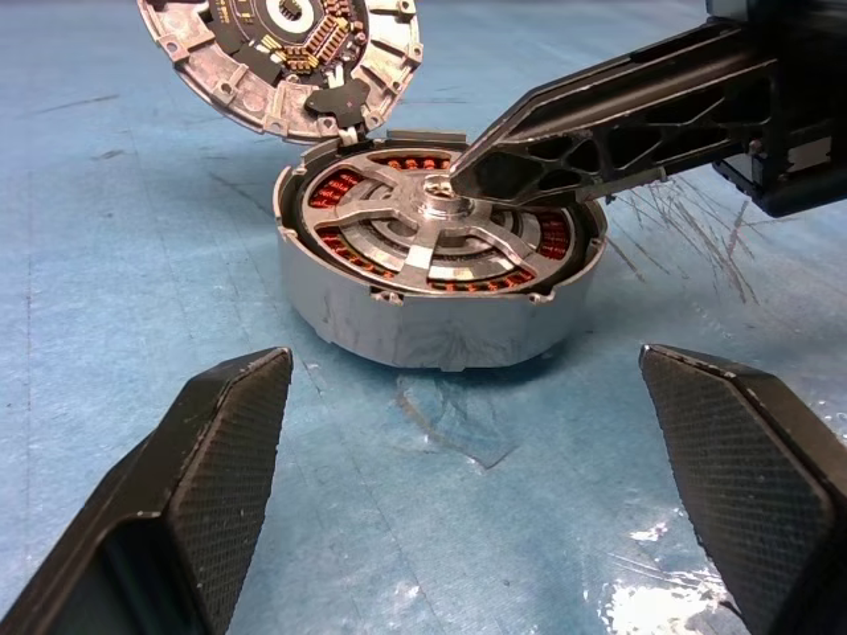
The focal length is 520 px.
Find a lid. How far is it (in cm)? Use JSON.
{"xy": [307, 72], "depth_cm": 17.3}
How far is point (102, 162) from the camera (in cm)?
21.6
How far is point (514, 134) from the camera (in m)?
0.13
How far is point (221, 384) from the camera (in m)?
0.08
